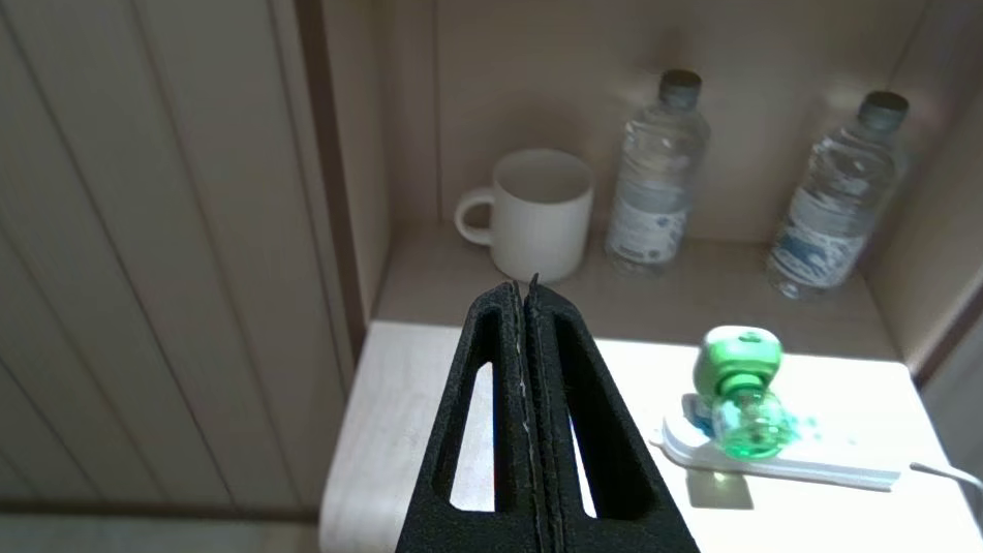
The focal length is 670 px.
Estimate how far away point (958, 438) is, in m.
1.04
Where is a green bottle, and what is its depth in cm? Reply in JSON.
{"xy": [738, 361], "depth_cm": 43.9}
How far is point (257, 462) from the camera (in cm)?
110.7
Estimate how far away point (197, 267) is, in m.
0.79
